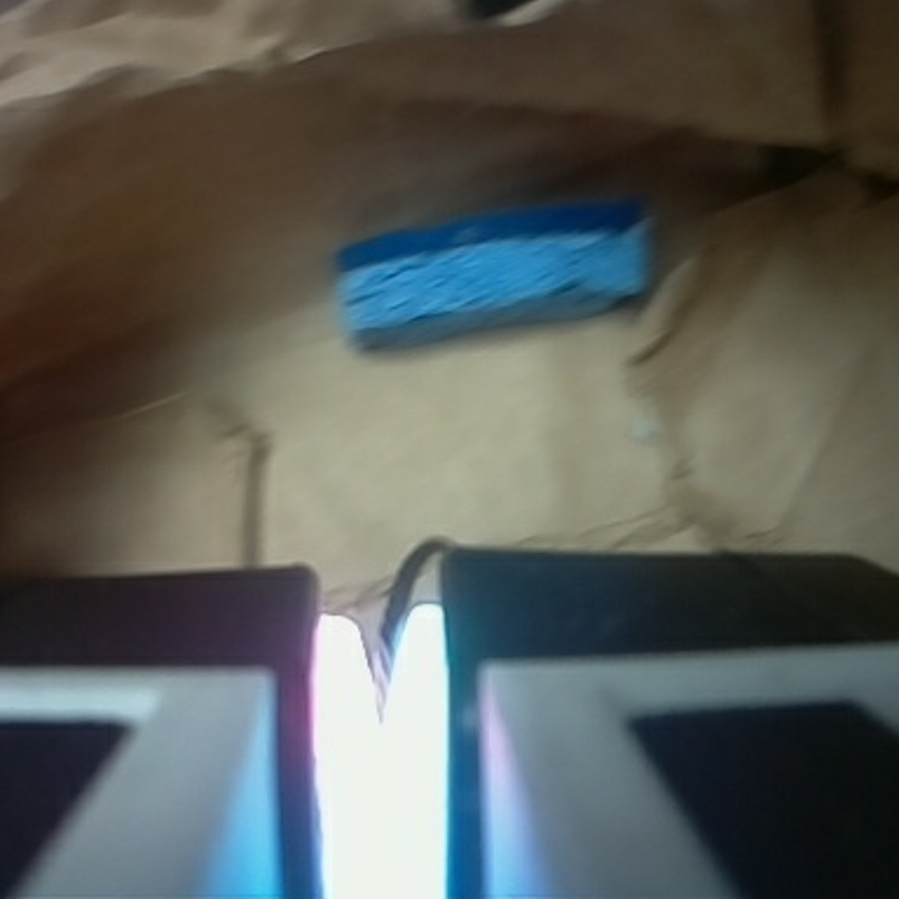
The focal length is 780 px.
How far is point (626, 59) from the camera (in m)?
0.12
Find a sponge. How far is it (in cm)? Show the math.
Position in the image: (525, 265)
Opposite edges: (339, 298), (646, 247)
Size in the image = sqrt((646 - 339)^2 + (298 - 247)^2) = 311 px
True size ≈ 6.8 cm
Distance = focal length * true size / size in the image = 780 * 6.8 / 311 = 17.1 cm
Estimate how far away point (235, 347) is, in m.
0.21
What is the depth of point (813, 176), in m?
0.17
